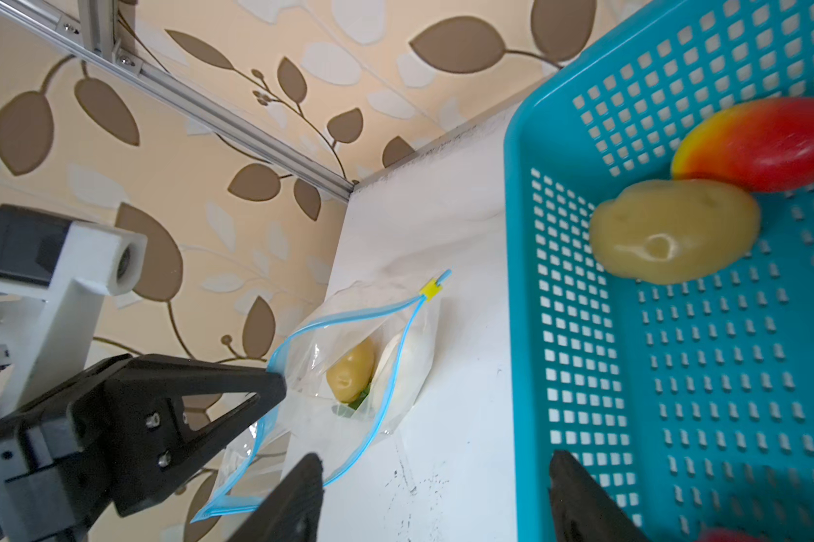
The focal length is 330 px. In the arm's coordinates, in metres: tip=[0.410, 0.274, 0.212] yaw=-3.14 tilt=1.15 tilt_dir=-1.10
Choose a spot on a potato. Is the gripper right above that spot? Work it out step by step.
Potato: pixel (676, 238)
Spot straight below the gripper: (637, 470)
Gap right in the image: about 0.065 m
Gap up in the image: about 0.117 m
Image right, in the arm's axes = (cos(yaw), sin(yaw)) = (cos(-3.14), sin(-3.14)) = (-1.000, -0.002)
Image up, in the arm's axes = (-sin(yaw), cos(yaw)) = (0.002, -1.000)
Move = gap right * image right + gap up * image up = 0.065 * (-1.000, -0.002) + 0.117 * (0.002, -1.000) = (-0.065, -0.117) m
New position = tip + move = (0.410, 0.274) + (-0.065, -0.117) = (0.345, 0.157) m
Length of the move = sqrt((-0.065)^2 + (-0.117)^2) = 0.134 m
Lined up (within 0.02 m)? 0.134 >= 0.02, so no
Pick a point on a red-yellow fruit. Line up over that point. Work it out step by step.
Red-yellow fruit: pixel (766, 144)
Spot straight below the gripper: (637, 470)
Gap right in the image: about 0.119 m
Gap up in the image: about 0.152 m
Image right, in the arm's axes = (cos(yaw), sin(yaw)) = (cos(-3.14), sin(-3.14)) = (-1.000, -0.002)
Image up, in the arm's axes = (-sin(yaw), cos(yaw)) = (0.002, -1.000)
Move = gap right * image right + gap up * image up = 0.119 * (-1.000, -0.002) + 0.152 * (0.002, -1.000) = (-0.119, -0.152) m
New position = tip + move = (0.410, 0.274) + (-0.119, -0.152) = (0.291, 0.122) m
Length of the move = sqrt((-0.119)^2 + (-0.152)^2) = 0.193 m
Lined up to begin with (within 0.02 m)? 0.193 >= 0.02, so no
